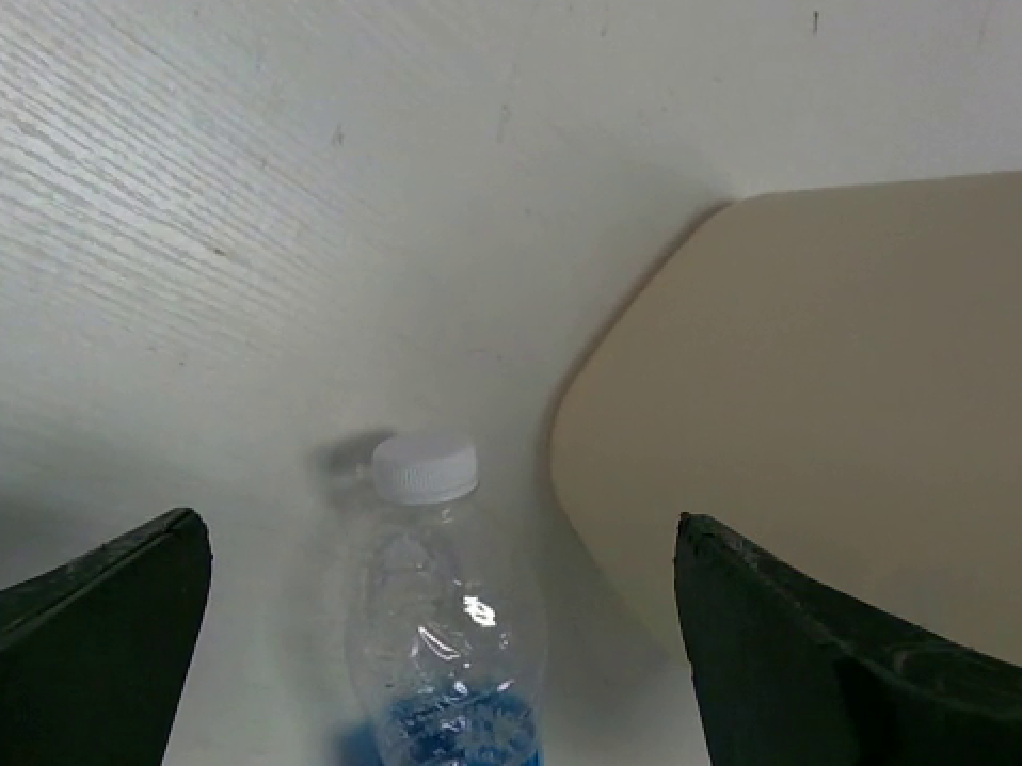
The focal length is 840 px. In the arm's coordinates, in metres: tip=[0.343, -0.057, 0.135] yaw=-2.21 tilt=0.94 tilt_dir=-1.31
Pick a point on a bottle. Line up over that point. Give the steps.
Bottle: pixel (449, 619)
Where the gripper would land: (183, 432)
Offset right in the image ≈ 0.070 m
Offset up in the image ≈ -0.065 m
Image right, in the arm's axes = (cos(yaw), sin(yaw)) = (cos(-2.21), sin(-2.21)) = (-0.597, -0.803)
Image up, in the arm's axes = (-sin(yaw), cos(yaw)) = (0.803, -0.597)
Move = offset right × image right + offset up × image up = 0.070 × (-0.597, -0.803) + (-0.065) × (0.803, -0.597) = (-0.094, -0.017) m
Goal = tip + move = (0.343, -0.057) + (-0.094, -0.017) = (0.249, -0.074) m
Distance to move = √((-0.094)² + (-0.017)²) = 0.096 m
Lined up before the move (within 0.02 m)? 0.096 ≥ 0.02, so no
